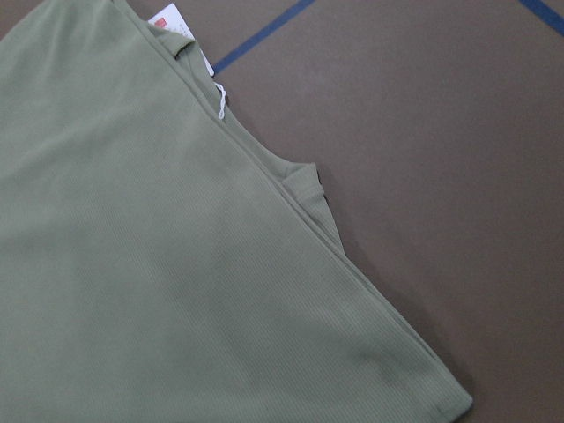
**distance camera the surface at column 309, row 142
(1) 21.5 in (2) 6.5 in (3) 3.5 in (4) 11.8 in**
(4)

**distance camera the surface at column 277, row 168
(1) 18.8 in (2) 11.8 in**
(2)

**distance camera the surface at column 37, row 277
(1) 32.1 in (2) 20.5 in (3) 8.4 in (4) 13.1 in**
(4)

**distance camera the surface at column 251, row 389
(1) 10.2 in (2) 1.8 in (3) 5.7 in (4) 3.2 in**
(1)

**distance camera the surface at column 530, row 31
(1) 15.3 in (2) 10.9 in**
(2)

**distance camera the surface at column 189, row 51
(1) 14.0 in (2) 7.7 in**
(1)

